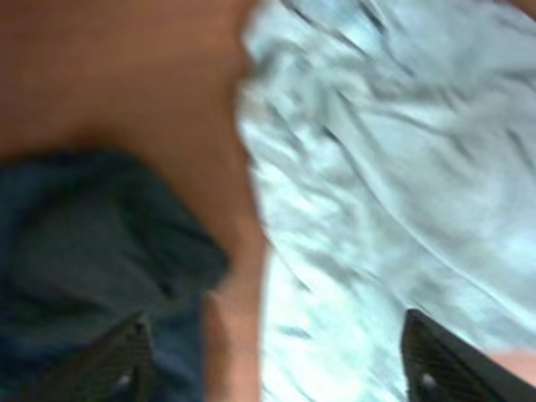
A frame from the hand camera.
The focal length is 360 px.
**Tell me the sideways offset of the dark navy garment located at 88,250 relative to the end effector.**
16.5 centimetres left, roughly.

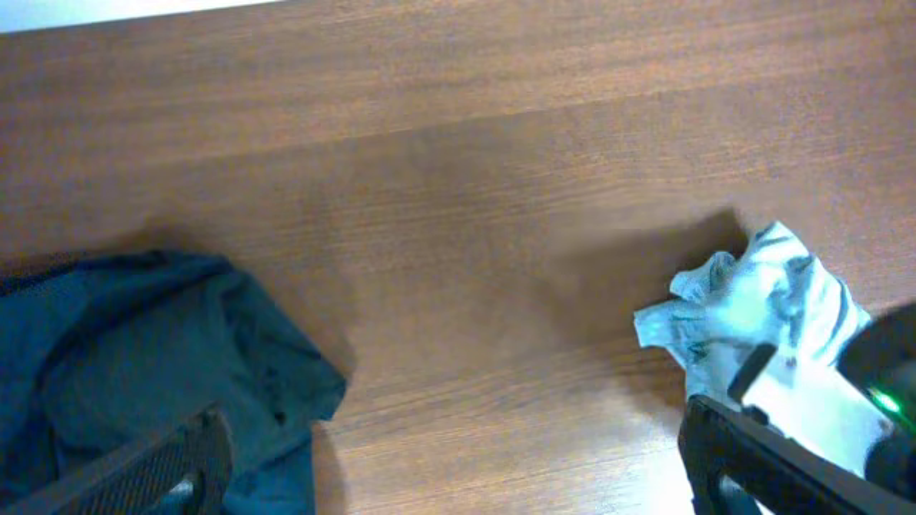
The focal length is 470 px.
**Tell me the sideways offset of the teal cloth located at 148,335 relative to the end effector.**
22.3 centimetres left, roughly.

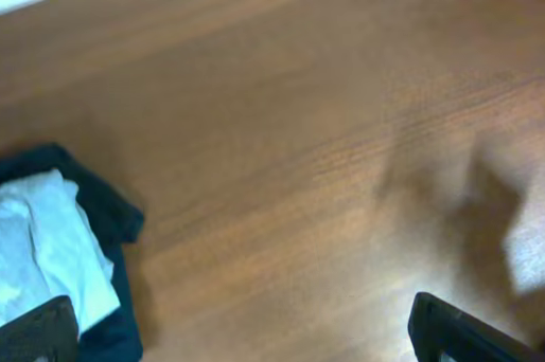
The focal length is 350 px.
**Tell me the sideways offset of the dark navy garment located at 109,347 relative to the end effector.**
14.8 centimetres left, roughly.

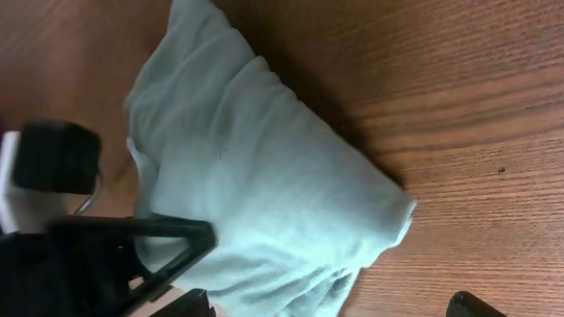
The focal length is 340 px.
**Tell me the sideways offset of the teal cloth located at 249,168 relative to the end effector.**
4.2 centimetres left, roughly.

